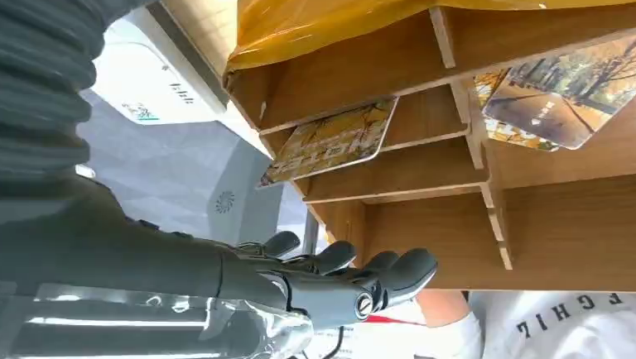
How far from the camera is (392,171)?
0.181m

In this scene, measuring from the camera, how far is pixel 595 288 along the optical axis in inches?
6.75

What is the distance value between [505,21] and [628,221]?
12.8cm

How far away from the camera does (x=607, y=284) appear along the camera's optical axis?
16.9 centimetres

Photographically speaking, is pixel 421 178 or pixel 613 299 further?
pixel 613 299

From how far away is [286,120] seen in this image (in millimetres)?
171

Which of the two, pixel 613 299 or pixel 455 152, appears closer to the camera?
pixel 455 152

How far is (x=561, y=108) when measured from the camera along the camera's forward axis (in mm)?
165

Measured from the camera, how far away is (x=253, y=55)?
16.1 centimetres

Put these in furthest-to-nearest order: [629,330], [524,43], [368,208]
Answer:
[629,330] → [368,208] → [524,43]

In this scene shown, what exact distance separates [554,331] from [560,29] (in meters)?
0.744

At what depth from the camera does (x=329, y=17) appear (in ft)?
0.447

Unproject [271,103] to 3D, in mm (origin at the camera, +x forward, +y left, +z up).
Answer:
(184, 24, 39)

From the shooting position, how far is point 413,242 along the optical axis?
23.5 centimetres

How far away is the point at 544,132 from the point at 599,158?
3.4 centimetres

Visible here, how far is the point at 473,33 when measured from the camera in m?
0.129

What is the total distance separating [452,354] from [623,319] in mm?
313

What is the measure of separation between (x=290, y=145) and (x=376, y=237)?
0.122 m

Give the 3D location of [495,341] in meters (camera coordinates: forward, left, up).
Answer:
(0.707, -0.357, -0.326)

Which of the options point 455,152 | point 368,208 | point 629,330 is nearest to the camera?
point 455,152

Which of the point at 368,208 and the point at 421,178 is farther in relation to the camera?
the point at 368,208

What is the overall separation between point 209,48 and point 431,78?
16.5 centimetres

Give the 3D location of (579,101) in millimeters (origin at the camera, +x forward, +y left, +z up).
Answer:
(160, -120, 36)
